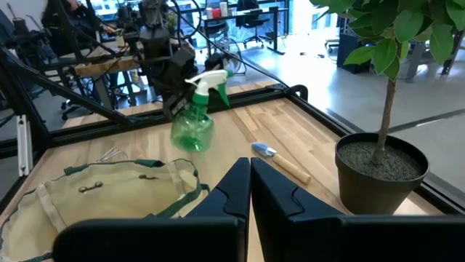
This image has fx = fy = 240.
1. how much to nudge the hand left or right for the handle
Report lengths in cm.
Right 9.0 cm.
2. Of the bag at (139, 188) and the green spray bottle, which is nearer to your fingertips?
The bag.
3. How far must the fingertips go to be at the small trowel, in cm?
42.1 cm.
4. Distance and direction, both horizontal and vertical, from the gripper's aim to the dark plant pot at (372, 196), in cm?
Right 18.7 cm, down 14.7 cm.
5. Still short of the handle after the jaws advance 20 cm straight ahead?
Yes.
6. The dark plant pot: still ahead of the fingertips after they advance 41 cm in the direction they face?
No.
